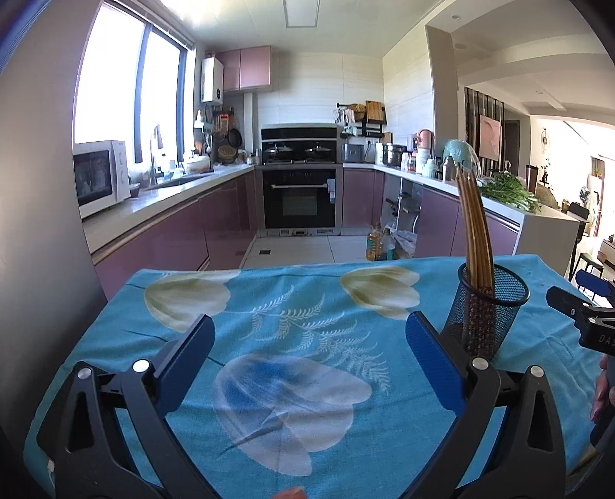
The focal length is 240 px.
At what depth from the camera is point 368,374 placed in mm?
210

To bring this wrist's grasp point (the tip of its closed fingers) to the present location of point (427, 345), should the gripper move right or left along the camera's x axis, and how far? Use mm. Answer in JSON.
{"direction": "right", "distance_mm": 51}

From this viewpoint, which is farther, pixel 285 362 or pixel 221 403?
pixel 285 362

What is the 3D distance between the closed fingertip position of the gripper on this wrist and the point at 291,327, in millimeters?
160

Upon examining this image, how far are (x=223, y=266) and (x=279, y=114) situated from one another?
2115mm

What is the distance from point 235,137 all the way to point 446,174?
2.361 meters

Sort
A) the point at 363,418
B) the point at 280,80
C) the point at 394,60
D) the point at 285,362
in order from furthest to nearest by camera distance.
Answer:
the point at 280,80, the point at 394,60, the point at 285,362, the point at 363,418

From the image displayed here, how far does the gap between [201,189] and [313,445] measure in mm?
1136

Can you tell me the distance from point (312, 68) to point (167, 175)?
221.8cm

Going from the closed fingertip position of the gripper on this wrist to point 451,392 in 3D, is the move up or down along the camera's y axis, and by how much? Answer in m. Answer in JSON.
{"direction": "down", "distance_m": 0.018}

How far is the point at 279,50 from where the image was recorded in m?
2.122

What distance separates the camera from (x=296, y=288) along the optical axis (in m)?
0.337

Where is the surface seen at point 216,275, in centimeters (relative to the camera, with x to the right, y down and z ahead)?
(-15.3, 4.4, 36.3)

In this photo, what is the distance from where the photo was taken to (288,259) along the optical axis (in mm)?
2094

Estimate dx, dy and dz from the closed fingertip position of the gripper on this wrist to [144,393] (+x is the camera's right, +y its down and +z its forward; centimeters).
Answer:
(-5.0, 1.0, -8.2)

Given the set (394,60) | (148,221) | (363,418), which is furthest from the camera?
(394,60)

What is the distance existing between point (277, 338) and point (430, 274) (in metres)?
0.279

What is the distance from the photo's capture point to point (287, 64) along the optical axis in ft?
7.501

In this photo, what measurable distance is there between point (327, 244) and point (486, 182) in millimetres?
1714

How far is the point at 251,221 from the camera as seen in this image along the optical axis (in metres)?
2.398

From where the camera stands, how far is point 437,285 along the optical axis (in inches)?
13.61

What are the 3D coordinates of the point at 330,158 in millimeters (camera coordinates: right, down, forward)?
(224, -985, 2483)

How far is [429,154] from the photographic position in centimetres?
163.7

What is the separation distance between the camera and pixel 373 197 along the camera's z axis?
8.051 ft

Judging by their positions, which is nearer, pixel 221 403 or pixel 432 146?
pixel 221 403

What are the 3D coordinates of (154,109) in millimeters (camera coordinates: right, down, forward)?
(-1298, -1159, 1402)

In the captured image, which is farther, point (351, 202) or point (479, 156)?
point (479, 156)
